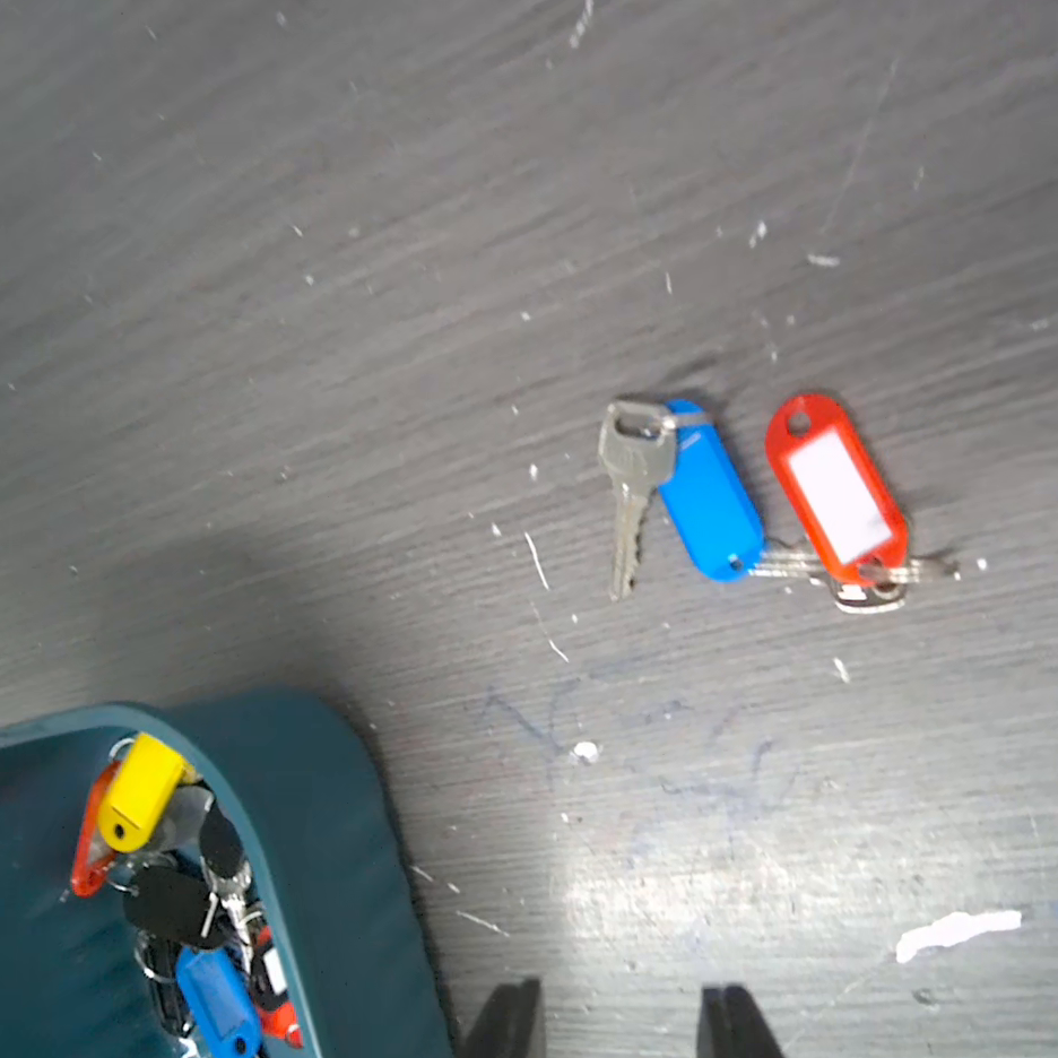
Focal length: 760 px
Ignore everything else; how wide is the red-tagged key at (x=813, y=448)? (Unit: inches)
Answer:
I'd say 0.8in.
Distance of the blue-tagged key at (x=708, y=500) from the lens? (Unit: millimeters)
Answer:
Estimated at 205mm.
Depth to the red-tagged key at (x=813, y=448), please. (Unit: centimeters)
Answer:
Approximately 19.5cm.
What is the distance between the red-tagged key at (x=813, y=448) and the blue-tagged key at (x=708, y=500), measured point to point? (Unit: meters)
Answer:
Straight line: 0.030m.
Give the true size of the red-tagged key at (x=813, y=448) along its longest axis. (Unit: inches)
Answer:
Approximately 1.8in.
